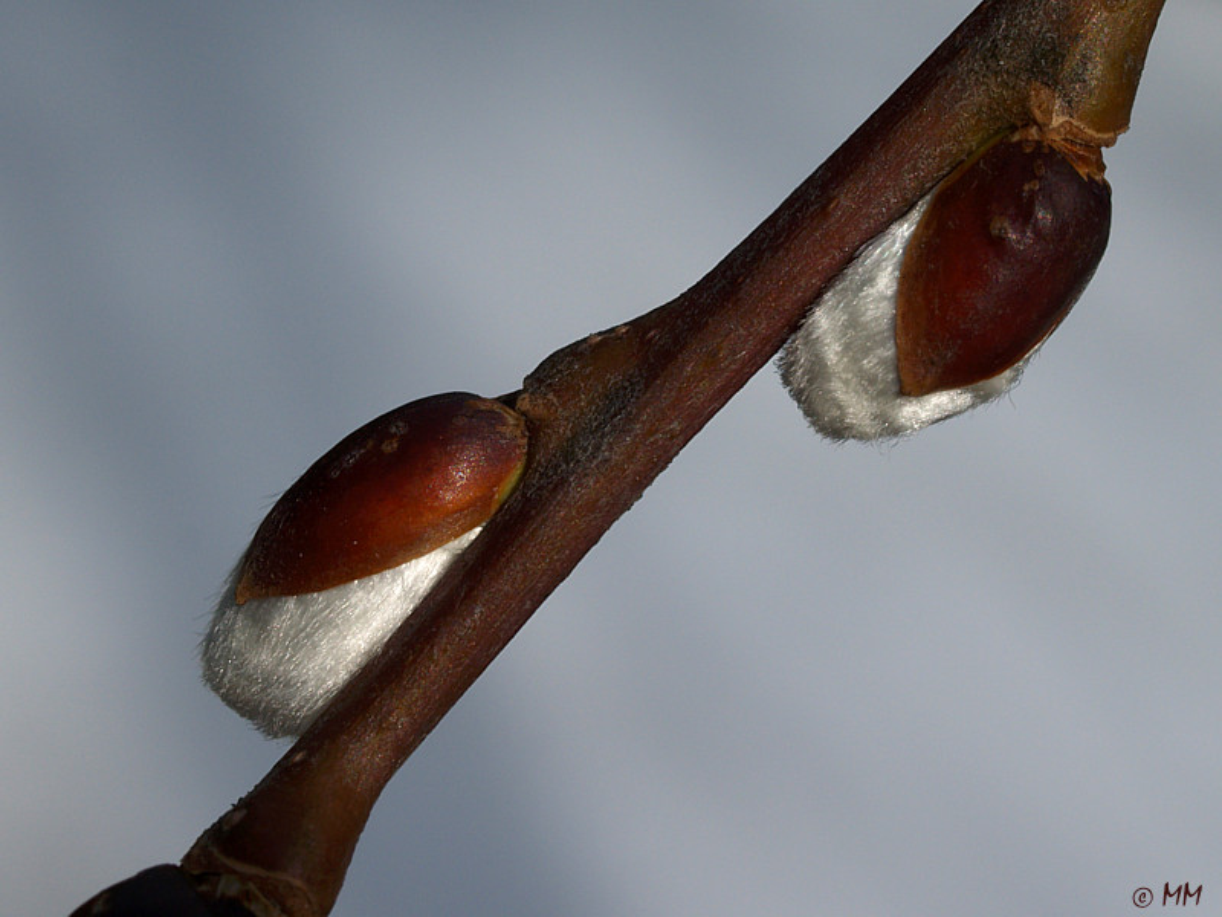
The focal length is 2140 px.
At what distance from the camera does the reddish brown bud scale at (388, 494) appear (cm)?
6.0 cm
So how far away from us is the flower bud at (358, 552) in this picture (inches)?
2.4 in
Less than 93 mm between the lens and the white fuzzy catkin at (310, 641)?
yes
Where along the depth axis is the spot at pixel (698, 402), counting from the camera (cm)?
5.8 cm
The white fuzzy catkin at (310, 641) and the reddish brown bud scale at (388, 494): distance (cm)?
0.5 cm
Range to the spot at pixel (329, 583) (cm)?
6.1 cm
